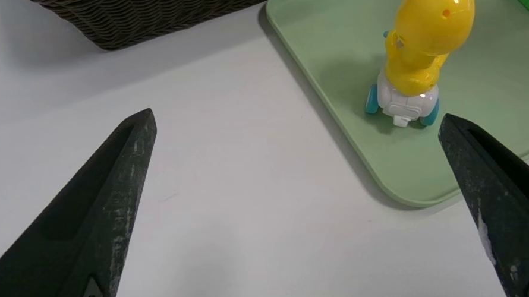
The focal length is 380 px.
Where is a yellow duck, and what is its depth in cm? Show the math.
Pixel: (430, 32)
Opposite edges: (391, 30), (449, 53)
Size in the image = √((449 − 391)² + (53 − 30)²) = 62 px
Physical size ≈ 4.3 cm
Depth = focal length × physical size / size in the image = 380 × 4.3 / 62 = 26.4 cm
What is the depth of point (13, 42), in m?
0.388
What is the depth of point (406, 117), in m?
0.304
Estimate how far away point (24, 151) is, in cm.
31.9
